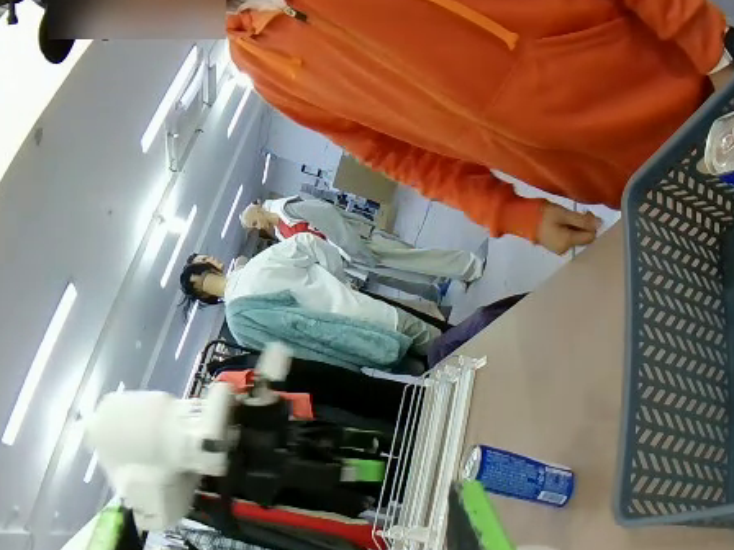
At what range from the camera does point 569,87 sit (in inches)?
24.06

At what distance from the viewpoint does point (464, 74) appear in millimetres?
616

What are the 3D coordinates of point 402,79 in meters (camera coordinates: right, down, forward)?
(0.043, -0.222, 0.657)

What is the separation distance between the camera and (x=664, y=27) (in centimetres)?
54.2

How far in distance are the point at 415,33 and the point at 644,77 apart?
0.873 feet

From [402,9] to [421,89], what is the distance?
102mm

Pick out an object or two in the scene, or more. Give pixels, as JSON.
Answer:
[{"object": "dispenser", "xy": [428, 452]}, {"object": "can", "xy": [520, 475]}]

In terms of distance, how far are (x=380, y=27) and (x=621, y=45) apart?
0.868 ft

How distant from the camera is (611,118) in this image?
0.63 metres

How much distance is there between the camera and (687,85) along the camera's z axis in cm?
60.6

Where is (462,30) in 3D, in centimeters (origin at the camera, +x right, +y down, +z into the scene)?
(10.4, -25.4, 58.5)

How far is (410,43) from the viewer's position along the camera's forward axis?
0.60 meters

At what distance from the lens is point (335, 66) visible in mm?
671

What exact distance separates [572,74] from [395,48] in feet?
0.64

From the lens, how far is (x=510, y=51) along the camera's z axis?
23.44 inches
